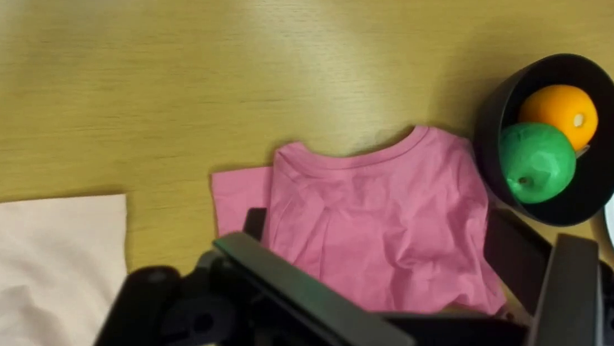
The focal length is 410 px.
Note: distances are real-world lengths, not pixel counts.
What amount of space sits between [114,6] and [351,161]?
0.819 feet

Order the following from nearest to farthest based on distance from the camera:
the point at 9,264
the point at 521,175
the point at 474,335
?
the point at 474,335, the point at 9,264, the point at 521,175

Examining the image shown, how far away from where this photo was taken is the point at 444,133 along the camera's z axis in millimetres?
426

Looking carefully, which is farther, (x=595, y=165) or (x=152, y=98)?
(x=595, y=165)

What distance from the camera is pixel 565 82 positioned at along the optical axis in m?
0.444

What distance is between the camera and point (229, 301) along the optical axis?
0.345 ft

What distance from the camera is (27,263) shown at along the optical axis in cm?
32.2

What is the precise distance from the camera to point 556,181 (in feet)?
1.250

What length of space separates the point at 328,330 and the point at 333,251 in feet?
1.080

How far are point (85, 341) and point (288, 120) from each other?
0.257 metres

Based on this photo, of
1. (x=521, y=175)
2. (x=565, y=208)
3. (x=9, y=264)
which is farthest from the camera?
(x=565, y=208)

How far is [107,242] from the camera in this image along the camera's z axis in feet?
1.118

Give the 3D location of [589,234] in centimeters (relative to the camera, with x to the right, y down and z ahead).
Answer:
(35.0, 7.6, 51.3)

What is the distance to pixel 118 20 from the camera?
338mm

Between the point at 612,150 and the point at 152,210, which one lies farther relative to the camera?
the point at 612,150

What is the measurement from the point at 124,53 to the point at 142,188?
115 millimetres

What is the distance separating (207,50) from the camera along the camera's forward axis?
0.362 metres

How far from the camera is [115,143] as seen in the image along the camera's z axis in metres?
0.343

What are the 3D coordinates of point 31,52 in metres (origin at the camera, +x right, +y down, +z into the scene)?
(-0.219, -0.096, 0.320)

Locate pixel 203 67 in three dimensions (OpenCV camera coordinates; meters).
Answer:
(-0.093, -0.094, 0.361)

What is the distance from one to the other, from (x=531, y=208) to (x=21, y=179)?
18.73 inches

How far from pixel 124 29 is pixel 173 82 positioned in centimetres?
5.7

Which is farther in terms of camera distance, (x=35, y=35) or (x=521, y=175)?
(x=521, y=175)
